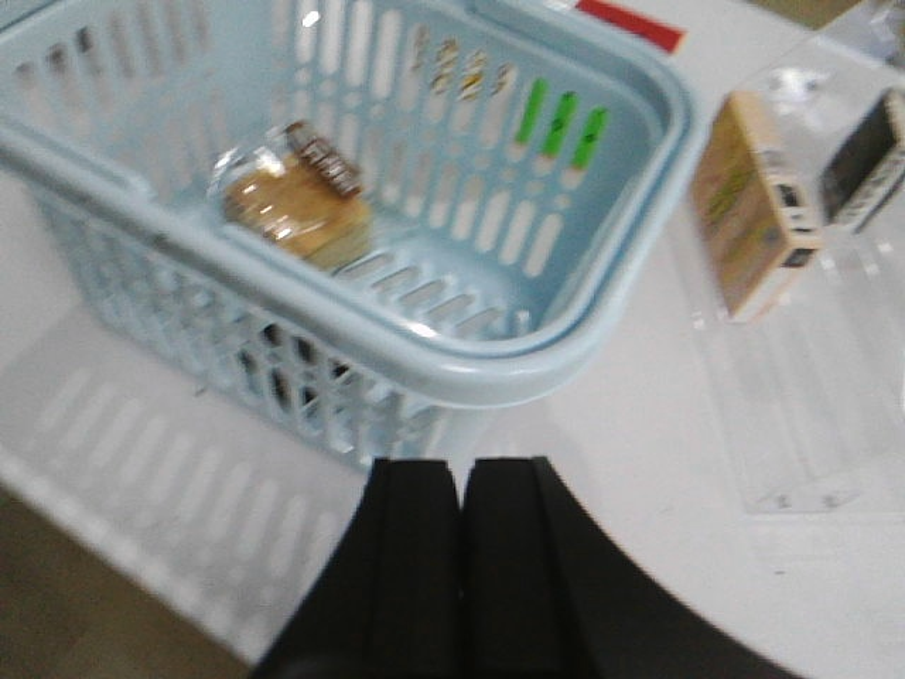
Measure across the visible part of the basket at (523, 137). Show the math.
Real size ~ 28.3 cm
Edges: (53, 229), (658, 229)
Size in pixels = 658 - 53 = 605 px
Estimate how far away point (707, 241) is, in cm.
53.6
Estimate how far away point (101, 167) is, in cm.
25.9
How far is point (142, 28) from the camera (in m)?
0.38
